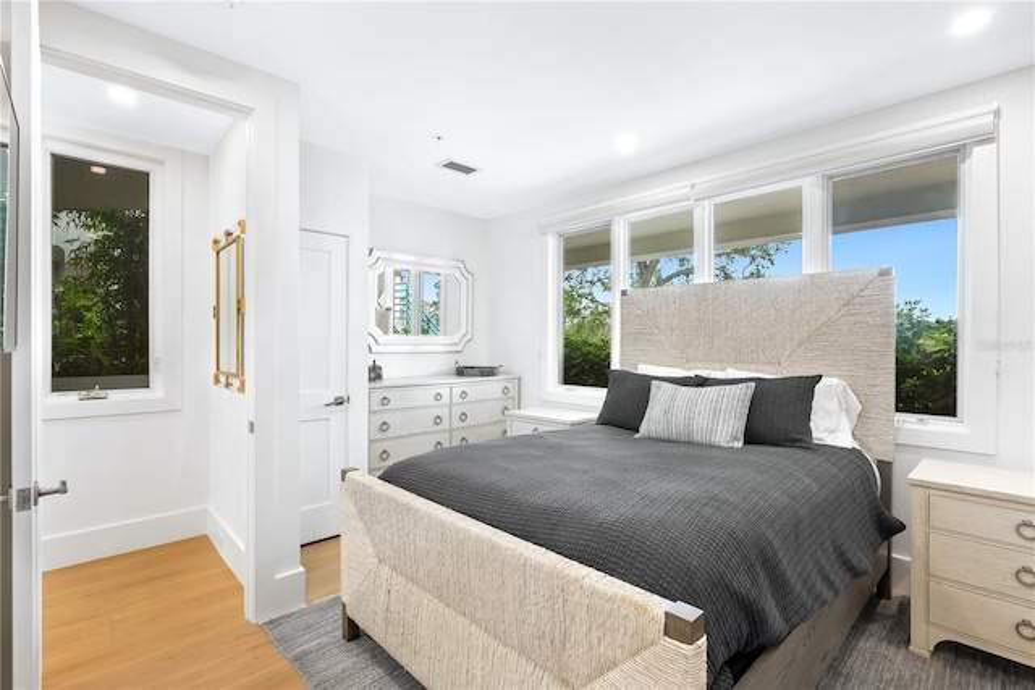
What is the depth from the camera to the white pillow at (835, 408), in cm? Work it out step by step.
Edge pixels: (835, 377), (835, 446)
Physical span across the line of sight: about 35.6 cm
Span in pixels = 446 - 377 = 69 px
Focal length: about 500 px
Depth = focal length * physical span / span in pixels = 500 * 35.6 / 69 = 258.0 cm
